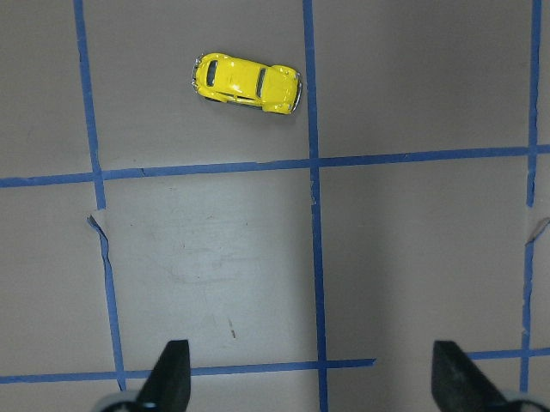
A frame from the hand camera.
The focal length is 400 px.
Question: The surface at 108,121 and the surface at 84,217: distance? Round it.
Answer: Best guess: 4 inches.

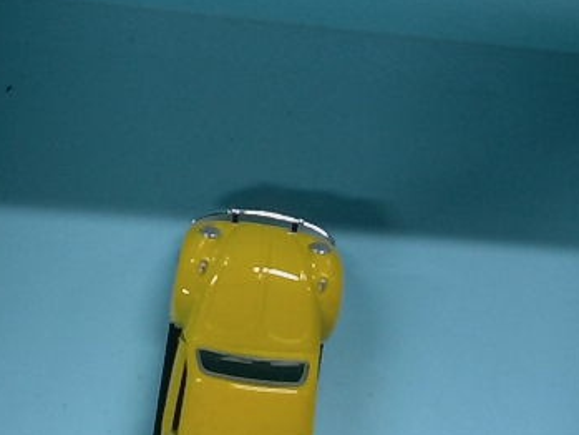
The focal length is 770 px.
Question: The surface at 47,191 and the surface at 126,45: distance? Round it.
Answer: Best guess: 2 inches.

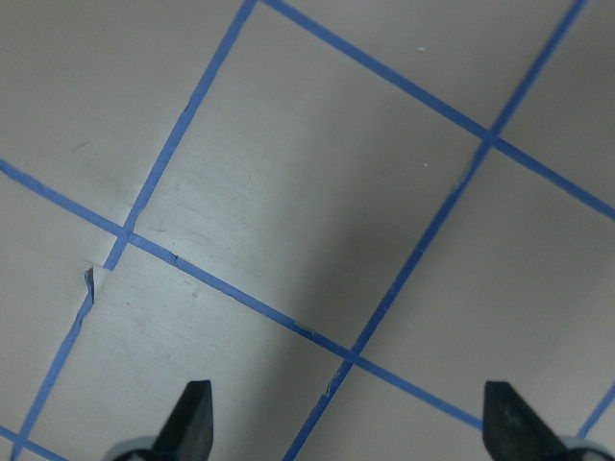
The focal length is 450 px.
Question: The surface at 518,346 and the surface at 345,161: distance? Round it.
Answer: Best guess: 10 inches.

